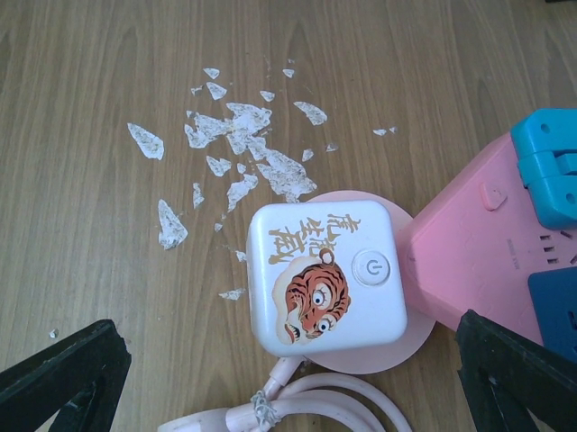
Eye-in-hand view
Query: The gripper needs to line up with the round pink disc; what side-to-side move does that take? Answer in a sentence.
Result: Seen from the wrist camera, the round pink disc is offset from the fingertips by 1.7 inches right.
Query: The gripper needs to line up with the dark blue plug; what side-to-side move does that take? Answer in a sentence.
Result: Seen from the wrist camera, the dark blue plug is offset from the fingertips by 4.8 inches right.
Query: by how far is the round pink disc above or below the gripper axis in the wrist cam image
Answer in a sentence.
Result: The gripper's vertical error to the round pink disc, expressed in its own frame, is 3.0 inches down.
